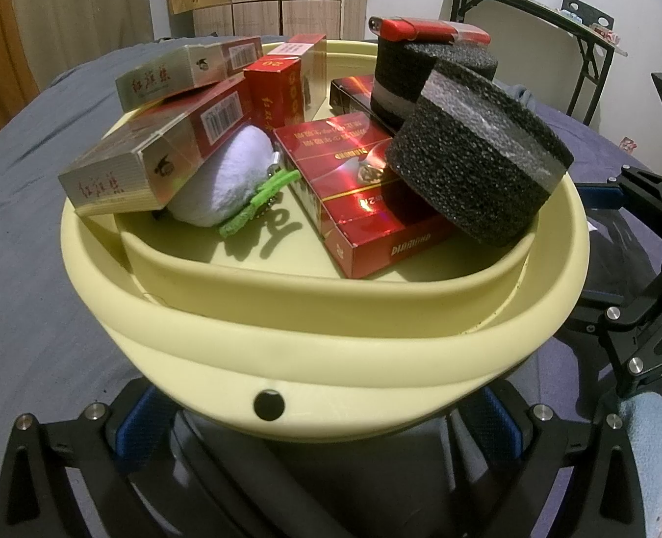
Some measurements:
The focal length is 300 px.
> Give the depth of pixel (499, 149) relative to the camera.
Pixel (499, 149) sits about 0.084m away.
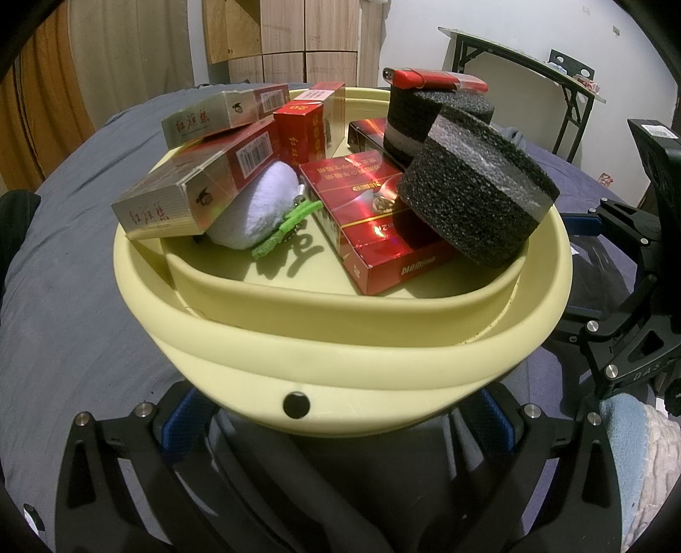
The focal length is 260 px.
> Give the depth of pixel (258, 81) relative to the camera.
Pixel (258, 81) sits about 1.385m away.
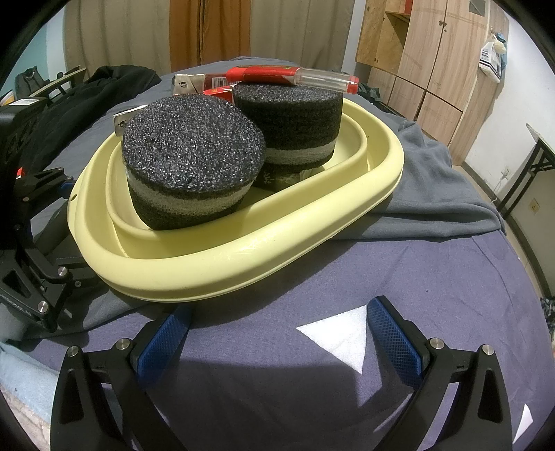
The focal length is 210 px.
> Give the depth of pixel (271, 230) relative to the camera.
Pixel (271, 230) sits about 0.077m away.
